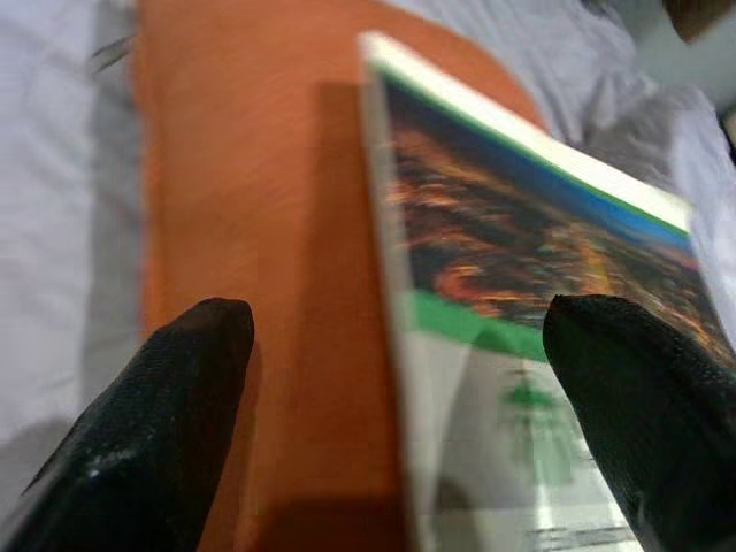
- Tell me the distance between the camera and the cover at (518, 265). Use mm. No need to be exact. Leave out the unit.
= 146
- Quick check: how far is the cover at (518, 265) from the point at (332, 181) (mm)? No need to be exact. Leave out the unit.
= 64
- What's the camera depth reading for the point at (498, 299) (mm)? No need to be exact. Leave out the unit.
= 131
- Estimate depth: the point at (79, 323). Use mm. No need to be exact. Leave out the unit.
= 162
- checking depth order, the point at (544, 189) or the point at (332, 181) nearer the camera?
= point at (332, 181)
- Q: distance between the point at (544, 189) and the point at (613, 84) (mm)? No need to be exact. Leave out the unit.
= 562
